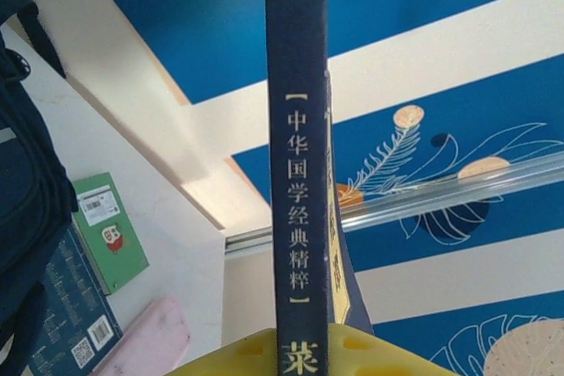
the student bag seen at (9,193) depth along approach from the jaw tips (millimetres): 212
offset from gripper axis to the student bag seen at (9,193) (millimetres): left by 235; down by 57
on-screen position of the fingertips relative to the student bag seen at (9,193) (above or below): below
